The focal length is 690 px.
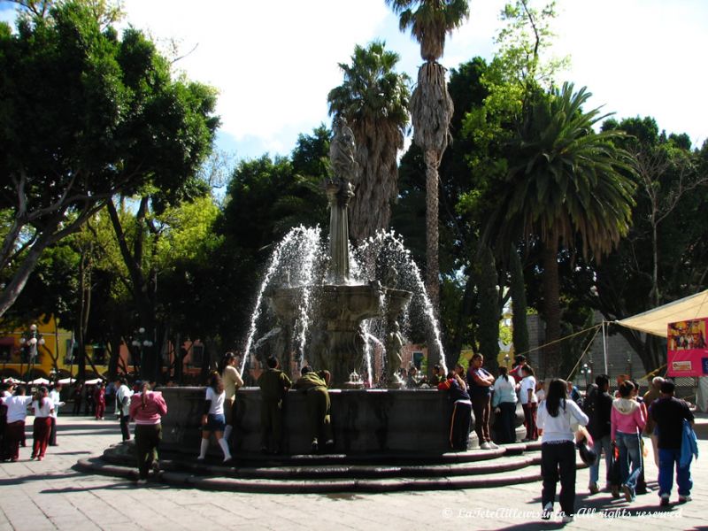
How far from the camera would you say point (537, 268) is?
38312 millimetres

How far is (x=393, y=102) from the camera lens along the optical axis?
2891 cm

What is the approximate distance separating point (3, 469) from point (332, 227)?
7.23 m

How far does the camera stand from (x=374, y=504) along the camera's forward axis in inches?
305

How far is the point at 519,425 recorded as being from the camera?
13438mm

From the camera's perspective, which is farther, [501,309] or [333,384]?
[501,309]

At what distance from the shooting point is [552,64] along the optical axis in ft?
107

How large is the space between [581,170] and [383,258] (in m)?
9.45

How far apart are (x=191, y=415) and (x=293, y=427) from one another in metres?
2.11

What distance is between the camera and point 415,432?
9.94 meters

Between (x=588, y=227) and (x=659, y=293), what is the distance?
7.93 meters

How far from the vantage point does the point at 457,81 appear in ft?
119

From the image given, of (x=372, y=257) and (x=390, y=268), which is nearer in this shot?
(x=390, y=268)

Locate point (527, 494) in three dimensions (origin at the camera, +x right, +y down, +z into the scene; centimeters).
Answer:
(211, 279, 844)

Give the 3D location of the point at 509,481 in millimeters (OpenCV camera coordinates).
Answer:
(2045, 2849, 9117)

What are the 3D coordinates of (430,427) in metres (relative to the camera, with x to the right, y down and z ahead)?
(1.10, 2.32, 9.96)

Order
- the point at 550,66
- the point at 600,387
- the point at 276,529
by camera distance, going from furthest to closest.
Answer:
the point at 550,66 > the point at 600,387 > the point at 276,529

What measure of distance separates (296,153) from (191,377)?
24906mm

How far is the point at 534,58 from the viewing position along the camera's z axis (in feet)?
107

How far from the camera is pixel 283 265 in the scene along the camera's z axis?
30000 mm

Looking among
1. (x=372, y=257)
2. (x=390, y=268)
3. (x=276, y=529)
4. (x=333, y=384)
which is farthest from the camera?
(x=372, y=257)

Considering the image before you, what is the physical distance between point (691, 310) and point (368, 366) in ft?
25.7

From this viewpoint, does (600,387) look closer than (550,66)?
Yes
